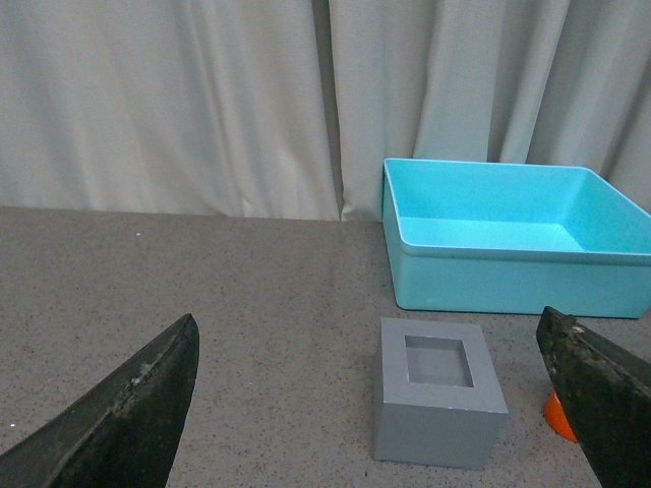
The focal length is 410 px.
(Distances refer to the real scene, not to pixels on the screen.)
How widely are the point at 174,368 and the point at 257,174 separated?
573 millimetres

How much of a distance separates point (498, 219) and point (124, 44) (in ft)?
2.002

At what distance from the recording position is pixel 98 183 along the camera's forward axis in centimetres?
65.0

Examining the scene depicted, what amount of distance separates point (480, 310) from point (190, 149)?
0.463m

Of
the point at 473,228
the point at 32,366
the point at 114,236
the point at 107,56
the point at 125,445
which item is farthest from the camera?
the point at 473,228

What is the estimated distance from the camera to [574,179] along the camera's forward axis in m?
0.632

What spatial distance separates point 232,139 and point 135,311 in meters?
0.280

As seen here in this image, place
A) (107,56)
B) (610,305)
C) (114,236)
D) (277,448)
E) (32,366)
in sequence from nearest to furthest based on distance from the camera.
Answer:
(277,448) → (32,366) → (610,305) → (107,56) → (114,236)

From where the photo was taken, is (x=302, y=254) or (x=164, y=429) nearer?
(x=164, y=429)

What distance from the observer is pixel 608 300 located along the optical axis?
462 mm

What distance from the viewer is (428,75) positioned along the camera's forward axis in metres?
0.546

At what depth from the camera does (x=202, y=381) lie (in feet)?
1.299

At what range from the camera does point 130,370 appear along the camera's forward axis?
76 millimetres

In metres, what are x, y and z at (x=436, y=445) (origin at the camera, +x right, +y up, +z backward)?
(0.088, -0.154, -0.317)

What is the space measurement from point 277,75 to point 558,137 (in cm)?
43.3

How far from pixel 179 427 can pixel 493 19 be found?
1.909 feet

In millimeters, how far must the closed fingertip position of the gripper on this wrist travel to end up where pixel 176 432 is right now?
49

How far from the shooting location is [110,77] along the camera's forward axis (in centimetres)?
55.7

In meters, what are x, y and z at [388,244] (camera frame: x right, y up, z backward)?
(0.090, 0.008, -0.579)

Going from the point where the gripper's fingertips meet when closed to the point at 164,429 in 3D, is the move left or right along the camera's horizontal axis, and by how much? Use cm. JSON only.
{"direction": "left", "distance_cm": 4.2}

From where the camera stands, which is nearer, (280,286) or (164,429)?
(164,429)

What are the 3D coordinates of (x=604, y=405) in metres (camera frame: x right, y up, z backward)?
(0.055, -0.030, -0.079)

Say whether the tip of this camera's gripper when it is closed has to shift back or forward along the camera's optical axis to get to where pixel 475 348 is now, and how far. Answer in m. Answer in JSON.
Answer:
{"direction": "forward", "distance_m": 0.237}

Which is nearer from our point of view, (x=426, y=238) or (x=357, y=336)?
(x=357, y=336)

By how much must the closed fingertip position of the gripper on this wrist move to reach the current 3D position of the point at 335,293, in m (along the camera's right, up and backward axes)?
(0.003, -0.036, -0.412)

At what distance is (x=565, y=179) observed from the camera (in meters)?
0.633

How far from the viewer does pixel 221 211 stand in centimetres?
66.6
